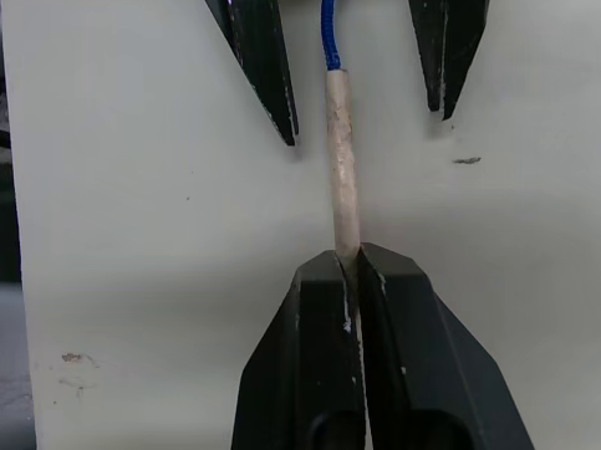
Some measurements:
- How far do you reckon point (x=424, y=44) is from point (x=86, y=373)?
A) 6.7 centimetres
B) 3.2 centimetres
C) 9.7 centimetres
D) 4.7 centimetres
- C
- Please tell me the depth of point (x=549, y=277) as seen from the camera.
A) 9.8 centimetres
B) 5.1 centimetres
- A
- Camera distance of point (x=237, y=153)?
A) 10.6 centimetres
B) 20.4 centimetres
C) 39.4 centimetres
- A
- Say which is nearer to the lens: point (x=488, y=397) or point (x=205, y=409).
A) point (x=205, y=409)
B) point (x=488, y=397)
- B
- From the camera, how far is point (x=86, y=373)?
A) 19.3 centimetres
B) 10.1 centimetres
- B
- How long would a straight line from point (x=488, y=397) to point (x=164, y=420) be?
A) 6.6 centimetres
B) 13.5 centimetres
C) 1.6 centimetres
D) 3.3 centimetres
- A
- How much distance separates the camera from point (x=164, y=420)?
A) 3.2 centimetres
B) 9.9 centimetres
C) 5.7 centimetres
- B
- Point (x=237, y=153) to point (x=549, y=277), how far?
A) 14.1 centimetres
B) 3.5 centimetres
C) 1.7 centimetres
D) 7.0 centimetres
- D
